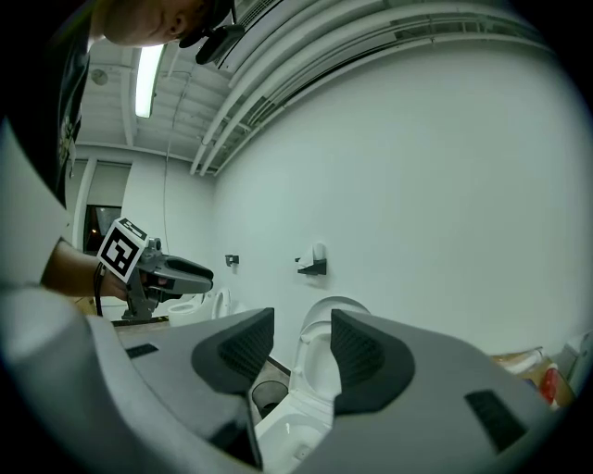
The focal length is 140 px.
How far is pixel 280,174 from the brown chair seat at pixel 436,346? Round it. no brown chair seat in this image
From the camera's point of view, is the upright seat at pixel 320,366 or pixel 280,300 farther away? pixel 280,300
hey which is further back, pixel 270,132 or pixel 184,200 pixel 184,200
